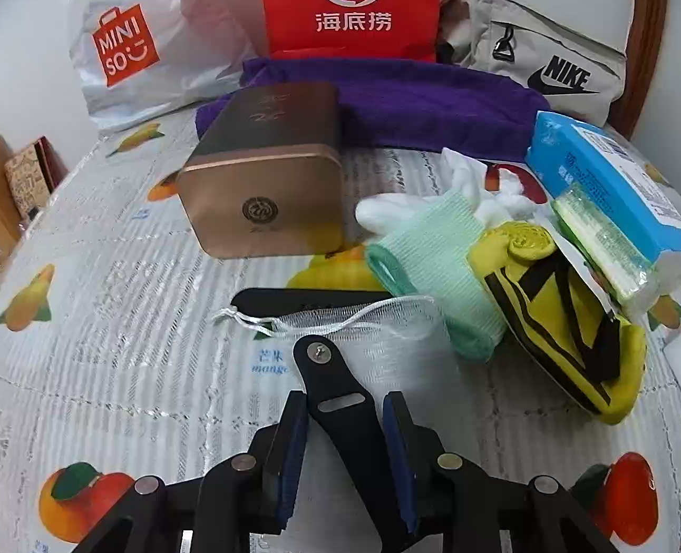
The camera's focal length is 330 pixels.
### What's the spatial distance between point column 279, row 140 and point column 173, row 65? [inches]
11.8 inches

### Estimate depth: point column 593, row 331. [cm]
11.4 centimetres

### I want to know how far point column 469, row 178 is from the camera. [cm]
15.0 centimetres

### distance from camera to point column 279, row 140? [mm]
140 millimetres

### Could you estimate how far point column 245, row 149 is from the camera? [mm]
137 millimetres

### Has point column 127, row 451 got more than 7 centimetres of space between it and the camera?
yes

